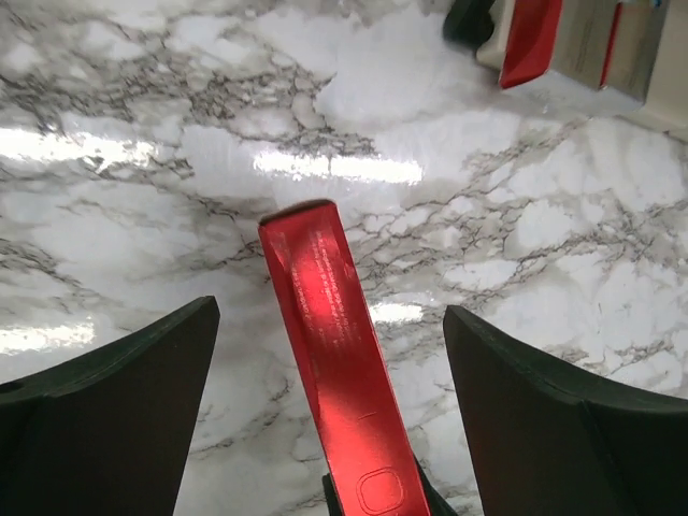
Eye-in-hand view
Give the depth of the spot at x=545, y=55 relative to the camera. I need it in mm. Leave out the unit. 250
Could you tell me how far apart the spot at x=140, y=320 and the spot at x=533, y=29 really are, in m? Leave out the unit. 0.301
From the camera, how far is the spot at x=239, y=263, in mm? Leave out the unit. 267
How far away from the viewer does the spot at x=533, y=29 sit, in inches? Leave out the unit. 10.2
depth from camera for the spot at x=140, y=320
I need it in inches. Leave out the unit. 9.9
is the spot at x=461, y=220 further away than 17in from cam No
